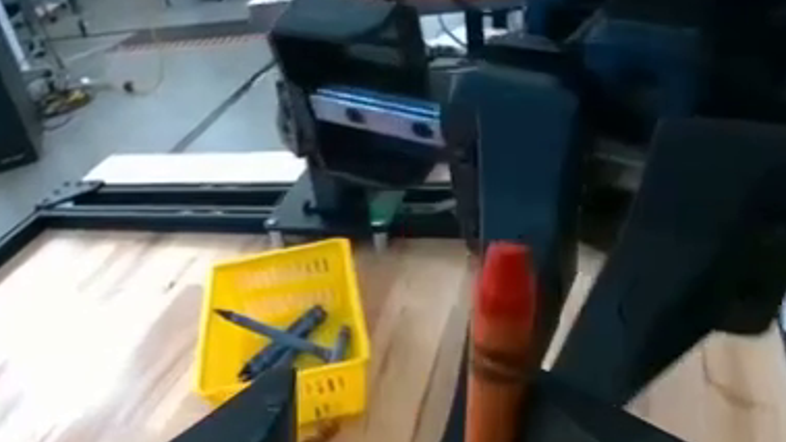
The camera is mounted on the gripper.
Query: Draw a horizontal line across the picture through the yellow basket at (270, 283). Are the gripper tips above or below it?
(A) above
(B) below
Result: (B) below
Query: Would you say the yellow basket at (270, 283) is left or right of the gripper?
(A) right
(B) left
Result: (B) left
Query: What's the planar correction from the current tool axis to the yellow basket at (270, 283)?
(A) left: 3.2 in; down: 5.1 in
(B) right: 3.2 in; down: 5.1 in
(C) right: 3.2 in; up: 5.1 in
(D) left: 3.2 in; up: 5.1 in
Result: (A) left: 3.2 in; down: 5.1 in
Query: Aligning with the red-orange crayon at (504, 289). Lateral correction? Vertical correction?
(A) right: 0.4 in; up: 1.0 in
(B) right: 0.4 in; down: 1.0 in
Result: (A) right: 0.4 in; up: 1.0 in
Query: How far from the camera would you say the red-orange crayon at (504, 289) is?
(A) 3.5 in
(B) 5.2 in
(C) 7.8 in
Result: (A) 3.5 in
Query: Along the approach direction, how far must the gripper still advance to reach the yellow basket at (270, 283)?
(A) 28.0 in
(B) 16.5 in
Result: (B) 16.5 in
